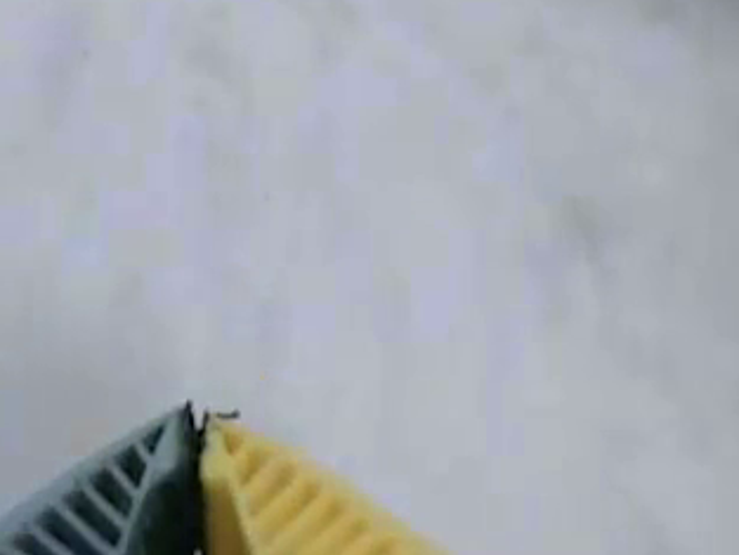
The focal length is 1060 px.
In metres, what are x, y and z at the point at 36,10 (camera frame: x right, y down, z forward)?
(-0.059, -0.047, 0.182)

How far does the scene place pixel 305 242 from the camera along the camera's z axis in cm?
16.9

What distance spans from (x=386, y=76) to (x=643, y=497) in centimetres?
7.6

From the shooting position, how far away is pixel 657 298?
0.548 ft

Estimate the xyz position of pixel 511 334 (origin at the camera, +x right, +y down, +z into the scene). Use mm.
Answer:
(21, 8, 165)

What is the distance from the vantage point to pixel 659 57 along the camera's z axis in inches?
7.02

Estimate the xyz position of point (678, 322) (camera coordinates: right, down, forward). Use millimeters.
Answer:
(46, 7, 166)

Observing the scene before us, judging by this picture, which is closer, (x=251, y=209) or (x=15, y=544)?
(x=15, y=544)

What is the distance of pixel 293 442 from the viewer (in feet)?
0.527

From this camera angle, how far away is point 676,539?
0.515 feet

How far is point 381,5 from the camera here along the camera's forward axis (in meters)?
0.181

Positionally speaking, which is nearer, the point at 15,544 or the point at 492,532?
the point at 15,544

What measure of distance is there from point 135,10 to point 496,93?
0.064m

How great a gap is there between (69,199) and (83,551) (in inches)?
3.26

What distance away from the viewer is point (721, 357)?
0.165m

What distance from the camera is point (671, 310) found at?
0.166m

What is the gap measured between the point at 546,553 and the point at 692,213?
0.057 meters

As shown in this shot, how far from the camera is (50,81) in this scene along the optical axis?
17.8 cm

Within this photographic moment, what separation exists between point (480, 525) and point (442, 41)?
0.078 meters

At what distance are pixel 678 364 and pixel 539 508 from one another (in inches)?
1.18

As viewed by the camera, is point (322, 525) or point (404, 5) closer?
point (322, 525)
